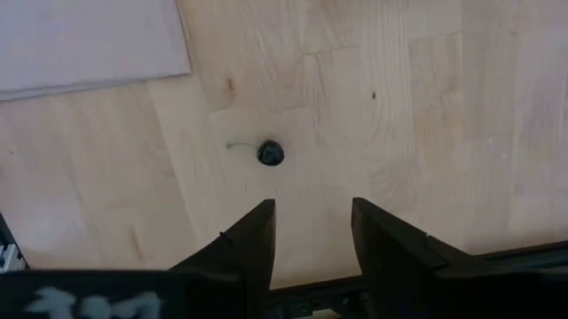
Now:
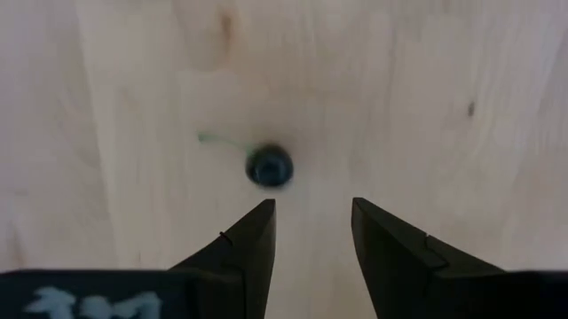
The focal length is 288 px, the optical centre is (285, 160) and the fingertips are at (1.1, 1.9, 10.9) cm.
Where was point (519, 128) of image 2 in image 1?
[405, 99]
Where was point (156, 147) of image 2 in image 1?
[204, 156]
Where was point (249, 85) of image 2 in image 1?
[249, 111]
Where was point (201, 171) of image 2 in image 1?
[232, 165]
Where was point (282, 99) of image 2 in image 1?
[268, 115]
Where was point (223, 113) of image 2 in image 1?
[238, 129]
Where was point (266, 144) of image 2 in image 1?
[265, 141]
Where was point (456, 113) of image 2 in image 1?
[365, 100]
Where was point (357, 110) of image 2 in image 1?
[311, 111]
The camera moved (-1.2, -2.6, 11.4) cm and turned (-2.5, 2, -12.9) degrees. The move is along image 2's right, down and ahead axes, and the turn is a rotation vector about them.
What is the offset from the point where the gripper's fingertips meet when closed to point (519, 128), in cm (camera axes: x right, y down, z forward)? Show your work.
Same point in image 1: (405, 99)
Lens distortion: small
Corrected for the turn = (405, 99) rotated by (2.5, -2, 12.9) degrees = (406, 114)
Shift in x = 406 − 519 = -113 px
Pixels from centre = 406 − 285 = 121 px
Depth = (focal length × move right − pixels from centre × move ahead) ÷ shift = (288 × (-1.2) − 121 × 11.4) ÷ (-113) = (-345.6 − 1379.4) ÷ (-113) = -1725 ÷ (-113) = 15.3 cm
Right of the camera ≈ 12.6 cm
Down from the camera ≈ -1.7 cm
From the fingertips = (right, down, depth) − fingertips = (12.6, -1.7, 15.3) − (1.1, 1.9, 10.9) = (11.5, -3.6, 4.4) cm
Between the fingers? no
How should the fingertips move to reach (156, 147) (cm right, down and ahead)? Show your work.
Same point in image 1: (204, 156)
Lens distortion: small
Corrected for the turn = (204, 156) rotated by (2.5, -2, 12.9) degrees = (197, 124)
Shift in x = 197 − 156 = 41 px
Pixels from centre = 197 − 285 = -88 px
Depth = (focal length × move right − pixels from centre × move ahead) ÷ shift = (288 × (-1.2) − (-88) × 11.4) ÷ 41 = (-345.6 − (-1003.2)) ÷ 41 = 657.6 ÷ 41 = 16.0 cm
Right of the camera = (x − centre x) × depth ÷ focal length = (156 − 285) × 16.0 ÷ 288 = -7.2 cm
Down from the camera = (y − centre y) × depth ÷ focal length = (147 − 160) × 16.0 ÷ 288 = -0.7 cm
From the fingertips = (right, down, depth) − fingertips = (-7.2, -0.7, 16.0) − (1.1, 1.9, 10.9) = (-8.3, -2.6, 5.1) cm
Between the fingers? no
